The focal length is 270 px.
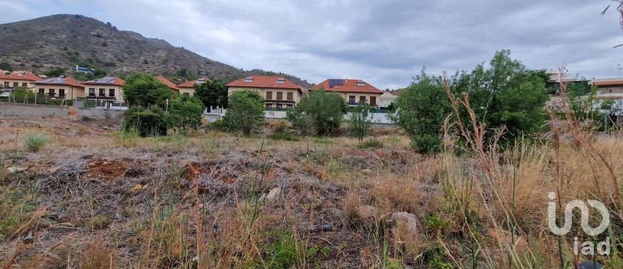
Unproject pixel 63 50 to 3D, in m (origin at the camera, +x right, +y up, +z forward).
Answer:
(-58.62, 19.77, 63.94)

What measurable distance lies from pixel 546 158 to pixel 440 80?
15.3 feet

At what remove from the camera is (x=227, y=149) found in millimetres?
5609

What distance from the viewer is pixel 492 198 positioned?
161 cm

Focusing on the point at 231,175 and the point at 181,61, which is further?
the point at 181,61

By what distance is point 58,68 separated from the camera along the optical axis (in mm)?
54531

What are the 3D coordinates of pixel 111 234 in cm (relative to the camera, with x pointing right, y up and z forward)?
(-151, -76, 205)

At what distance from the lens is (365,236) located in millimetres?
2133

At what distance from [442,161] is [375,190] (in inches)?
33.6

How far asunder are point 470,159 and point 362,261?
1.58m

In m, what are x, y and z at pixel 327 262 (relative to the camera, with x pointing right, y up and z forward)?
(0.10, -0.84, 1.76)

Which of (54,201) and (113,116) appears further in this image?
(113,116)

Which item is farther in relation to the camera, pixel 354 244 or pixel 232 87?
pixel 232 87

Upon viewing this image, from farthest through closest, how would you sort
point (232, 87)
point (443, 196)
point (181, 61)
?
1. point (181, 61)
2. point (232, 87)
3. point (443, 196)

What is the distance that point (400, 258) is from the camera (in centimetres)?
174

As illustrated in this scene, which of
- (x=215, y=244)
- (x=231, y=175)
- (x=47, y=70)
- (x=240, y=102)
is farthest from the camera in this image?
(x=47, y=70)

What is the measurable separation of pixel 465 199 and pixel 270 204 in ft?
5.56

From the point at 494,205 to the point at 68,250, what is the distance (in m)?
2.80

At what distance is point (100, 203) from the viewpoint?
2.77 meters

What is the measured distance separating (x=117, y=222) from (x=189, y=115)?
11.9 meters

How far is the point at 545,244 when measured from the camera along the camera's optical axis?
1.44 metres

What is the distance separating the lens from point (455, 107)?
113 cm

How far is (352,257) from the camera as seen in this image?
184 cm
